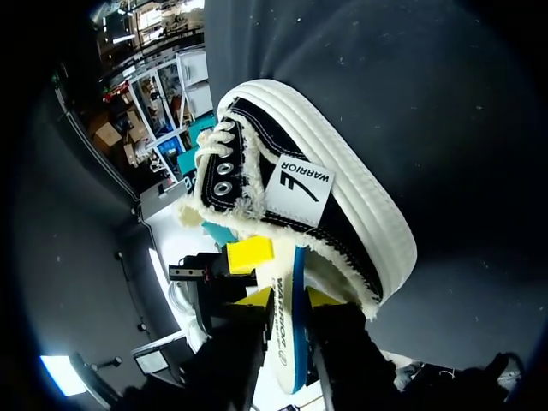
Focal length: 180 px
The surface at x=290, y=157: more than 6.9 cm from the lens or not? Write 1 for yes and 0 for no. 1
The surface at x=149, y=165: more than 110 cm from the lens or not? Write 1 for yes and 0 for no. 1
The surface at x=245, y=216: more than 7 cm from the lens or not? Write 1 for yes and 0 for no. 1
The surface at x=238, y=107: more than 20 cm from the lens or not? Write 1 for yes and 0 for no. 0
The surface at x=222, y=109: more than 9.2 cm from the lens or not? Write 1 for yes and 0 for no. 1
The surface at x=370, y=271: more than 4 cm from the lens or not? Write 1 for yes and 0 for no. 1
